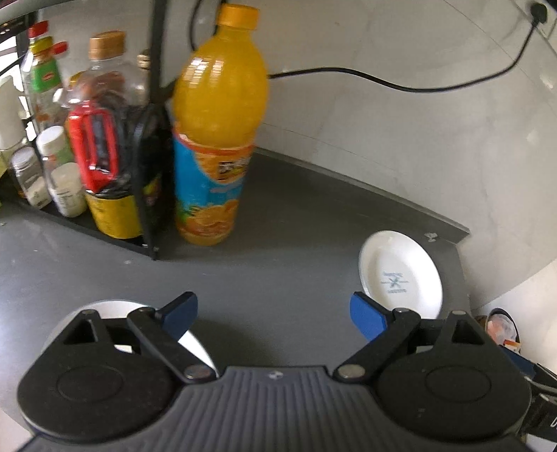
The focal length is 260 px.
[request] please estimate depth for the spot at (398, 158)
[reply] The spot at (398, 158) sits about 41.1 cm away.
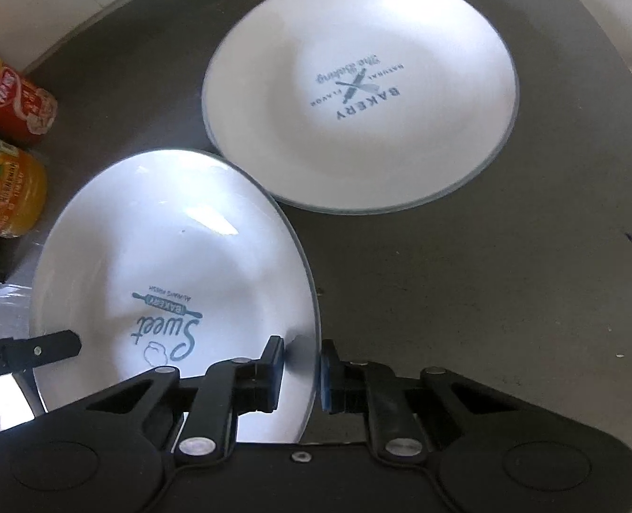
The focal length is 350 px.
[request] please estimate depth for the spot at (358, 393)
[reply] The spot at (358, 393) sits about 9.1 cm away.
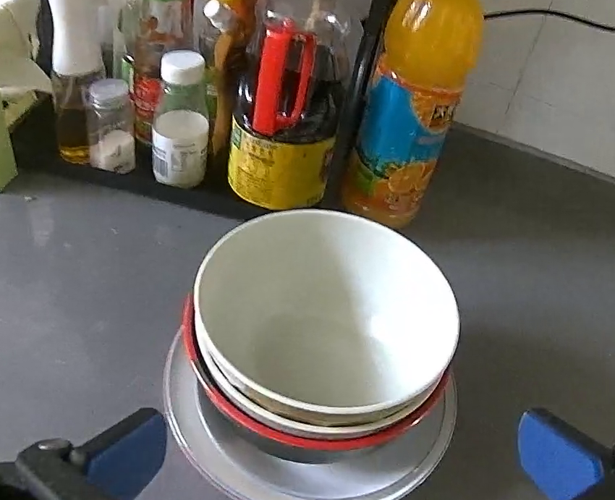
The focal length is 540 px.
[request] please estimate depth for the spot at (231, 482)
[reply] The spot at (231, 482) sits about 32.0 cm away.
